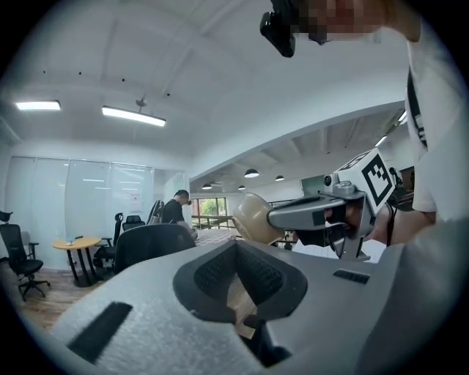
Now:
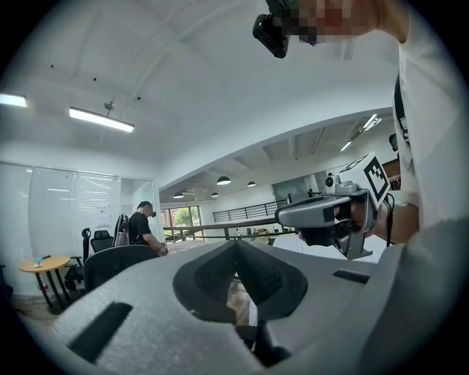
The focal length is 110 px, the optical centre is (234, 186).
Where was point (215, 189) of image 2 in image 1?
[242, 182]
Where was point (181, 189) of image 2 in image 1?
[209, 180]
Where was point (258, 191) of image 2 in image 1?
[286, 186]
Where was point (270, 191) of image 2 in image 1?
[298, 186]
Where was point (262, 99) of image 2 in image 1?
[291, 89]
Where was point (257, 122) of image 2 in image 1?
[287, 113]
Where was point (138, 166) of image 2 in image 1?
[170, 158]
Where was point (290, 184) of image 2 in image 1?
[320, 181]
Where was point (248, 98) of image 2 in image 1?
[276, 88]
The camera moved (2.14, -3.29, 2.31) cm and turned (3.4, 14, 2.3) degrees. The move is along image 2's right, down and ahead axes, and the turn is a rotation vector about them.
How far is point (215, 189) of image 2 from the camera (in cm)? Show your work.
In image 1: (242, 182)
Lens distortion: small
With the camera's turn undone = (242, 182) rotated by (-3.4, -14, -2.3) degrees = (215, 189)
Parallax in x = 215 - 215 = 0 px, too small to triangulate
Depth ≈ 775.6 cm
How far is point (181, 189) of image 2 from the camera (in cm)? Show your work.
In image 1: (209, 180)
Lens distortion: small
With the camera's turn undone = (209, 180) rotated by (-3.4, -14, -2.3) degrees = (178, 188)
Parallax in x = 178 - 181 = -3 px, too small to triangulate
Depth ≈ 556.0 cm
